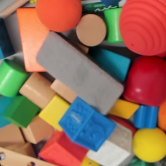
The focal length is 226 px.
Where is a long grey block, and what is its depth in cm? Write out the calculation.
Pixel: (78, 73)
Edge pixels: (42, 44), (114, 102)
Span in pixels = √((114 − 42)² + (102 − 44)²) = 92 px
True span ≈ 12.8 cm
Depth = focal length × true span / span in pixels = 226 × 12.8 / 92 = 31.4 cm
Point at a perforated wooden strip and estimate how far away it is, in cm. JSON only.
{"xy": [13, 159], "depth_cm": 36.7}
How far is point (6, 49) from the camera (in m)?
0.333
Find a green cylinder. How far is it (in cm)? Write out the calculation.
Pixel: (9, 78)
Edge pixels: (0, 93), (17, 64)
Span in pixels = √((17 − 0)² + (93 − 64)²) = 34 px
True span ≈ 5.2 cm
Depth = focal length × true span / span in pixels = 226 × 5.2 / 34 = 34.6 cm
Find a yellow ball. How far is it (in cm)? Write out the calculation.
Pixel: (150, 144)
Edge pixels: (150, 128), (151, 162)
Span in pixels = √((151 − 150)² + (162 − 128)²) = 34 px
True span ≈ 5.8 cm
Depth = focal length × true span / span in pixels = 226 × 5.8 / 34 = 38.6 cm
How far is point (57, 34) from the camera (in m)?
0.308
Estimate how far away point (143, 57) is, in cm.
33.0
